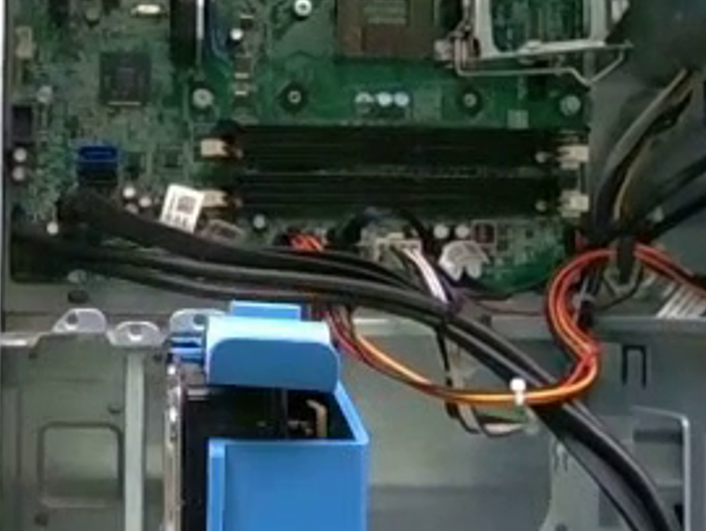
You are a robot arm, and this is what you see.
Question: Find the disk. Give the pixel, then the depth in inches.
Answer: (286, 508), 5.0 inches

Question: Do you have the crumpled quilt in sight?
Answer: No

